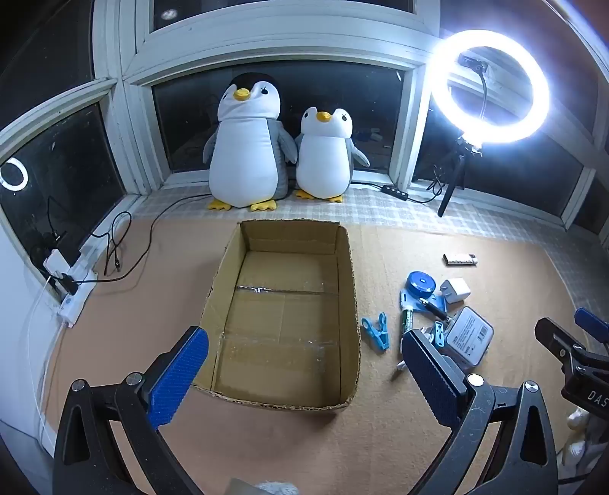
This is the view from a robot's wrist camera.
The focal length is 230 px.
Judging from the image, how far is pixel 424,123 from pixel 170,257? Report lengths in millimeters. ~616 millimeters
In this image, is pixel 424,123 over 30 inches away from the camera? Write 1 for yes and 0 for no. 0
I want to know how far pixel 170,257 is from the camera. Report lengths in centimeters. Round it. ~39 centimeters
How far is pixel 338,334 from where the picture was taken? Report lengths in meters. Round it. ~0.29 meters
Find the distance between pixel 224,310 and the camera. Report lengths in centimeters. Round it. ~30 centimeters
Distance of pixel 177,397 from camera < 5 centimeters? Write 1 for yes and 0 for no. 0
